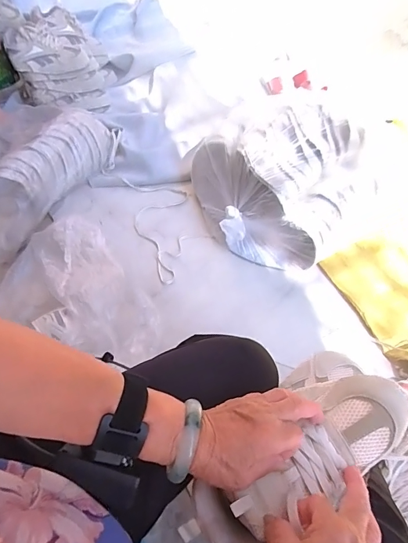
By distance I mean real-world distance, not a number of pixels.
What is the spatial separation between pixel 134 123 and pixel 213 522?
42.58 inches

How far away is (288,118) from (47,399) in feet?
2.79

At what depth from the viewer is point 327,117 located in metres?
0.94

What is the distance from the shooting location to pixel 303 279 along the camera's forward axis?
36.75 inches

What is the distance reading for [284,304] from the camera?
0.91 m

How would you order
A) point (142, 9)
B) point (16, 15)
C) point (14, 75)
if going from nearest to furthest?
point (16, 15) → point (14, 75) → point (142, 9)

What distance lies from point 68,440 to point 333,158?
2.651 ft

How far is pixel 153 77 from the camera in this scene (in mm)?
1298

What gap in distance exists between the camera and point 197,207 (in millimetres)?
1062

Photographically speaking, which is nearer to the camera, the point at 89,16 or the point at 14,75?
the point at 14,75

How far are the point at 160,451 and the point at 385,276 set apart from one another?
0.81 metres

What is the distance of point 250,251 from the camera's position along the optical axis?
95.6 cm

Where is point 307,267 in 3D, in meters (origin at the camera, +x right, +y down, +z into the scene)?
(0.248, -0.008, 0.927)

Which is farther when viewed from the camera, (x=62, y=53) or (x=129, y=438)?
(x=62, y=53)

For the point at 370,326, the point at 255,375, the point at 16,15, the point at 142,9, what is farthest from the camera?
the point at 142,9

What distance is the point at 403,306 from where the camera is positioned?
0.90 metres

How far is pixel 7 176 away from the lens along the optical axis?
0.93 m

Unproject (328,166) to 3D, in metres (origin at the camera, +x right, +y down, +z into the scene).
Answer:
(0.281, -0.235, 0.882)

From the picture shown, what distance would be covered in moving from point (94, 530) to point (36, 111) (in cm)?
111.2

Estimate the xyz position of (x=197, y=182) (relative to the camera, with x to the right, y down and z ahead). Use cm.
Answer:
(-1.7, -23.3, 103.3)

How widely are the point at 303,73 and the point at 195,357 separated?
1.18m

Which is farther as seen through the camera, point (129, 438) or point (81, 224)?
point (81, 224)

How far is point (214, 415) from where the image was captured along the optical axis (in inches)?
12.67
